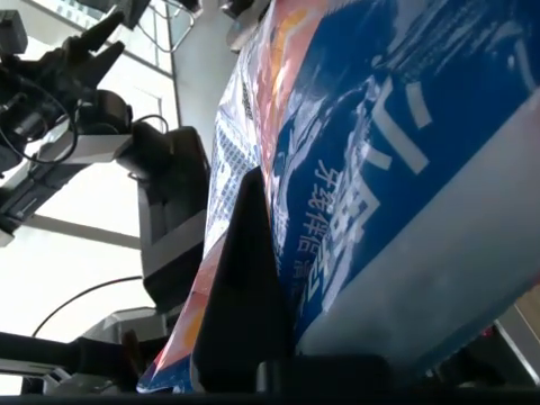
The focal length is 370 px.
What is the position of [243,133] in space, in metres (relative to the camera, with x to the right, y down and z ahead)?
(-0.009, -0.022, 0.118)

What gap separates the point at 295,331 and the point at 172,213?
0.487m

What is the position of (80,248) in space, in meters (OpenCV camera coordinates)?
(-0.832, 0.200, 1.570)

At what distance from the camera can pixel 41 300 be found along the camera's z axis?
1328 millimetres

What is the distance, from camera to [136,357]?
0.419 meters

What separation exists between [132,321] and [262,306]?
0.474 m

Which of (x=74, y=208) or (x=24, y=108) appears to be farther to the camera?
(x=74, y=208)

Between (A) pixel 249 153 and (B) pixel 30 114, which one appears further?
(B) pixel 30 114

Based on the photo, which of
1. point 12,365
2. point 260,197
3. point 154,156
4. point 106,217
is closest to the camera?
point 260,197

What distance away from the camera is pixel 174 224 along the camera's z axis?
20.74 inches

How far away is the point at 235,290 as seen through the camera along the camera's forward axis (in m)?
0.075

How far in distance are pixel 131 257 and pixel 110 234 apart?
14.4 centimetres

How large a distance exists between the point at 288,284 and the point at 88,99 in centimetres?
49.1

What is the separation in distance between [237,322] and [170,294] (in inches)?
18.65

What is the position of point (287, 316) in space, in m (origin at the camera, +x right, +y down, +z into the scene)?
(0.003, 0.022, 0.073)

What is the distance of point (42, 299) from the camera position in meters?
1.336

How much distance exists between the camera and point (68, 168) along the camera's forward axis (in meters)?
0.513

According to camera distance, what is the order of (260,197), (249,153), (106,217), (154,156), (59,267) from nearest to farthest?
(260,197) < (249,153) < (154,156) < (59,267) < (106,217)

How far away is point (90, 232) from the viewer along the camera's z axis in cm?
164.4

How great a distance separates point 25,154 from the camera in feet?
1.564

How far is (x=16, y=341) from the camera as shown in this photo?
1.070ft

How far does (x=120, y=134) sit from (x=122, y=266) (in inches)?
51.42

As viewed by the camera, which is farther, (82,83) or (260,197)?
(82,83)
